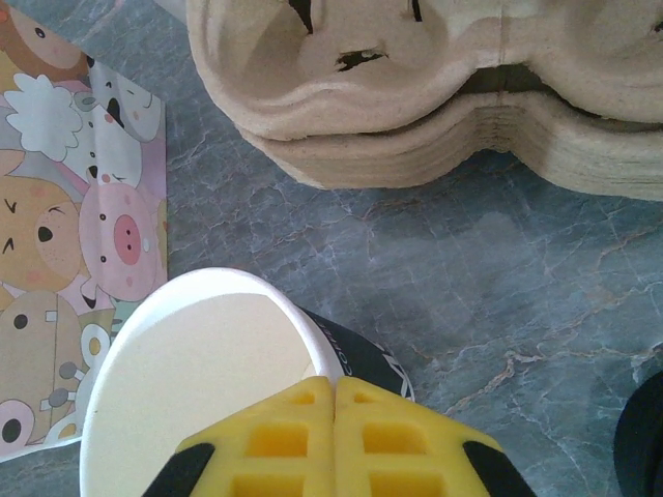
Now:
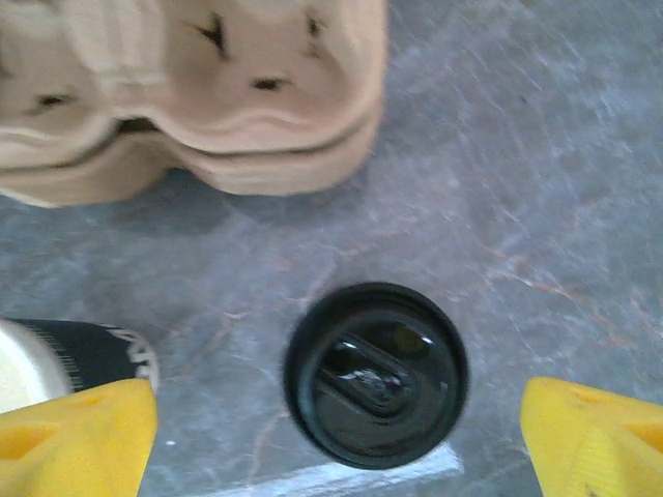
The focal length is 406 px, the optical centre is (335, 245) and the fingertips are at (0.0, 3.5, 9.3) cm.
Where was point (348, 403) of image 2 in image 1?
out of view
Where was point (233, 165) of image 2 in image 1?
[648, 145]
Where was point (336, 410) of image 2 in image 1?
out of view
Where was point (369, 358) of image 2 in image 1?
out of view
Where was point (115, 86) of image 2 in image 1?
[478, 24]
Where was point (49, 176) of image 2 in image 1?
[355, 147]
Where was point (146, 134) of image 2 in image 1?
[498, 95]
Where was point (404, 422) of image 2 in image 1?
out of view
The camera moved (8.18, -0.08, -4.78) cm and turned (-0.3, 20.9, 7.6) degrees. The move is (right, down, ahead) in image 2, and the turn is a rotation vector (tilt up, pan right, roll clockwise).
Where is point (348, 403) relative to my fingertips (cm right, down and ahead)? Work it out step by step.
Match in image 1: out of view, so can't triangulate
Estimated depth ≈ 18.3 cm
Right of the camera = (x - centre x) · depth / focal length = (348 - 335) · 18.3 / 406 = 0.6 cm
Down from the camera = (y - centre y) · depth / focal length = (403 - 245) · 18.3 / 406 = 7.1 cm
From the fingertips = (right, down, depth) - fingertips = (0.6, 7.1, 18.3) - (0.0, 3.5, 9.3) = (0.6, 3.6, 9.0) cm
If I closed now, would that point be between the fingertips? no
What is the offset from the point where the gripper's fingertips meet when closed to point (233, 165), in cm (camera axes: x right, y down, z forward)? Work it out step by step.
Match in image 1: (648, 145)
Lens distortion: small
Corrected for the turn = (648, 145) rotated by (0.3, -20.9, -7.6) degrees = (445, 135)
Parallax in x = 445 - 233 = 212 px
Pixels from centre = 445 - 335 = 110 px
Depth = (focal length · move right - pixels from centre · move ahead) / parallax = (406 · 8.18 - 110 · (-4.78)) / 212 = (3321.08 - (-525.8)) / 212 = 3846.88 / 212 = 18.1 cm
Right of the camera = (x - centre x) · depth / focal length = (233 - 335) · 18.1 / 406 = -4.5 cm
Down from the camera = (y - centre y) · depth / focal length = (165 - 245) · 18.1 / 406 = -3.6 cm
From the fingertips = (right, down, depth) - fingertips = (-4.5, -3.6, 18.1) - (0.0, 3.5, 9.3) = (-4.5, -7.1, 8.8) cm
If I closed now, would that point be between the fingertips? no
